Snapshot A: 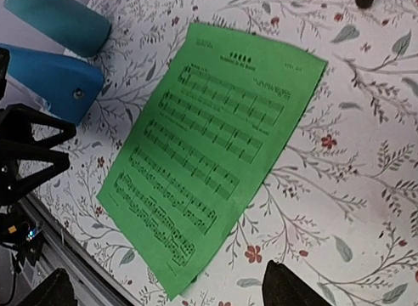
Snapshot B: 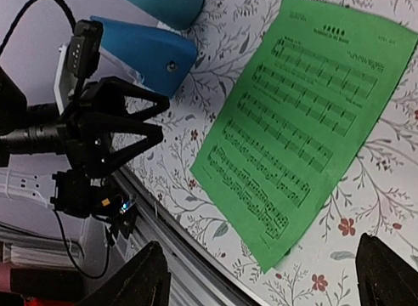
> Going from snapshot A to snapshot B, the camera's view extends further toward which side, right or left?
left
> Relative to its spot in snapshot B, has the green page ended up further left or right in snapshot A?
left
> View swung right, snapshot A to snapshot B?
no
